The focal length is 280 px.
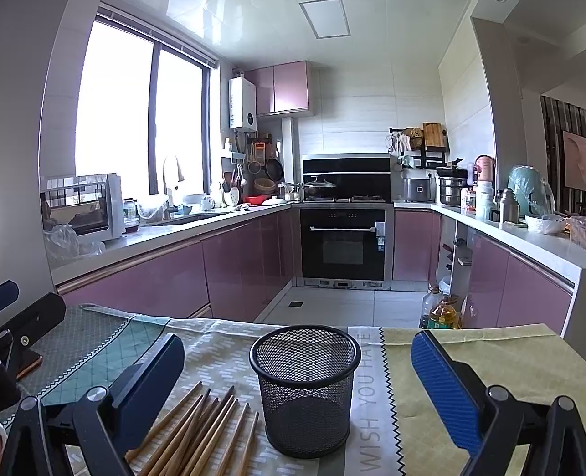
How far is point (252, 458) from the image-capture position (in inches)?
7.40

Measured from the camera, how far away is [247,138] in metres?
2.757

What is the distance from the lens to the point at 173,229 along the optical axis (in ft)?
3.655

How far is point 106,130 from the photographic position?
4.247 feet

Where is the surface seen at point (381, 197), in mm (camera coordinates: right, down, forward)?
(848, -404, 2597)

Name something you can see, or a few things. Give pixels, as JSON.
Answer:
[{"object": "black mesh cup", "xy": [305, 387]}]

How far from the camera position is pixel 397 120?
2.568 meters

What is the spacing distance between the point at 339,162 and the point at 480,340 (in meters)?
2.561

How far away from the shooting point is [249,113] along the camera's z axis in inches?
100.27

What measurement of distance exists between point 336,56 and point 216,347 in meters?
2.838

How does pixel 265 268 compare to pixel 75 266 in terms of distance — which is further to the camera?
pixel 265 268

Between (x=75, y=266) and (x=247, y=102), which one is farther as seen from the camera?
(x=247, y=102)

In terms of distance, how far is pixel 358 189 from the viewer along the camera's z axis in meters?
2.643

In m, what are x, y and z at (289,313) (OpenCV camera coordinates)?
(-0.030, 0.567, 2.066)

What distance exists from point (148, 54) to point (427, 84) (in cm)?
260.9

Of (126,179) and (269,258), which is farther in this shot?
(269,258)

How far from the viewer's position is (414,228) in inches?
87.11

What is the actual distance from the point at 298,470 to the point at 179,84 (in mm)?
2488
